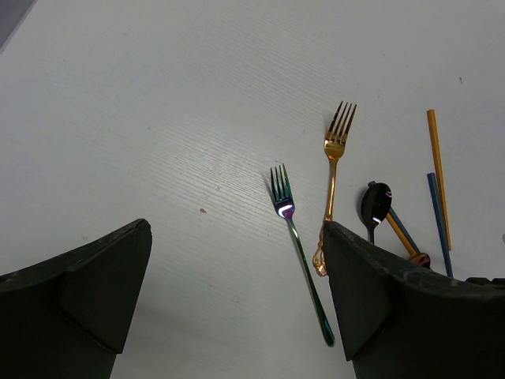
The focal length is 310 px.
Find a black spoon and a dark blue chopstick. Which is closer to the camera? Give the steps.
Black spoon: at (375, 203), depth ≈ 35.9 cm
Dark blue chopstick: at (432, 179), depth ≈ 39.7 cm
Depths: 35.9 < 39.7
Closer to the camera: black spoon
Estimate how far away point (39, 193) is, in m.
0.30
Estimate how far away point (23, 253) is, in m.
0.29
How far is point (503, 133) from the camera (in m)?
0.44
